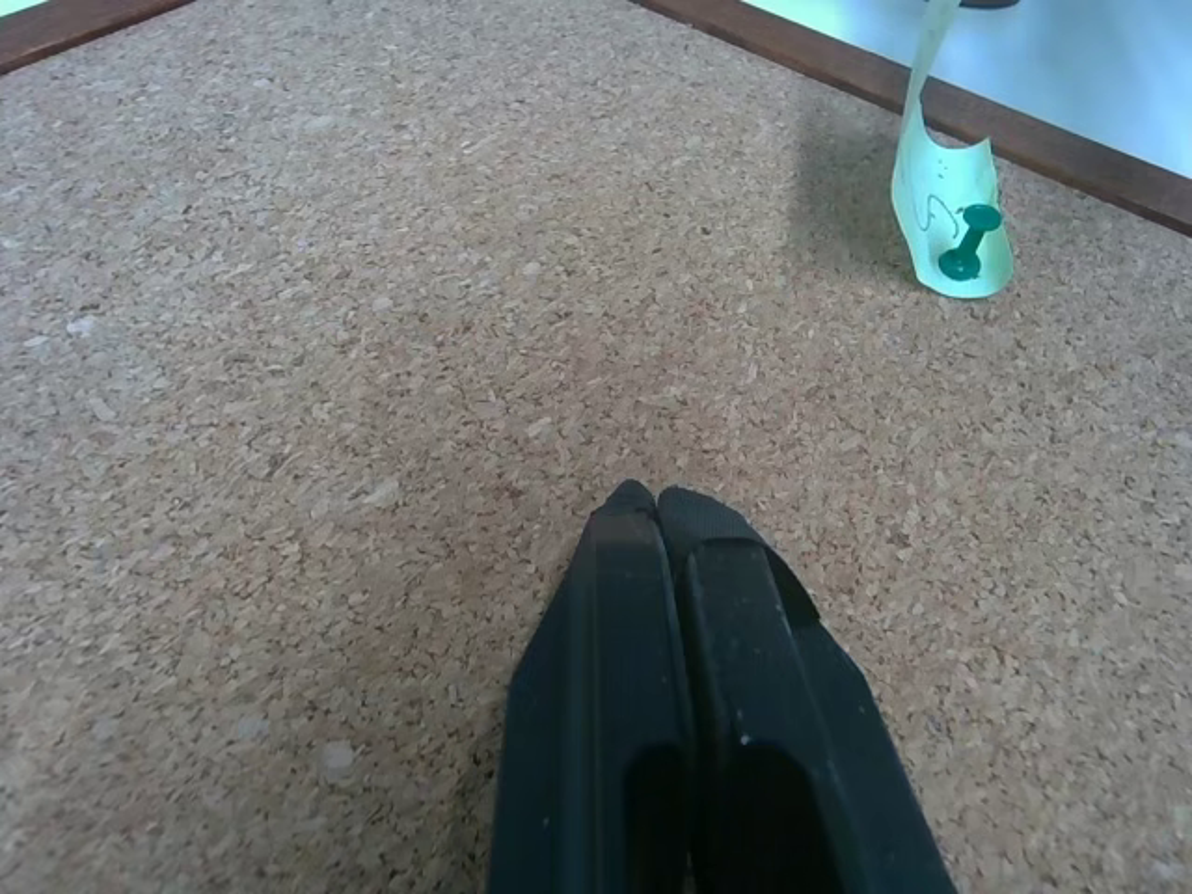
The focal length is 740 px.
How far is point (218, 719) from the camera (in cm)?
8.6
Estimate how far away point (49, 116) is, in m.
0.151
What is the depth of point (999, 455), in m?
0.118
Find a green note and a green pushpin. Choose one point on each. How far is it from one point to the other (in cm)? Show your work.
Green note: at (941, 187), depth: about 14.9 cm
Green pushpin: at (958, 261), depth: about 14.1 cm
Gap in the image plane: about 1.8 cm
Depth gap = 14.9 - 14.1 = 0.8 cm
Total distance = sqrt(gap in the image plane^2 + depth gap^2) = sqrt(1.8^2 + 0.8^2) = 2.0 cm
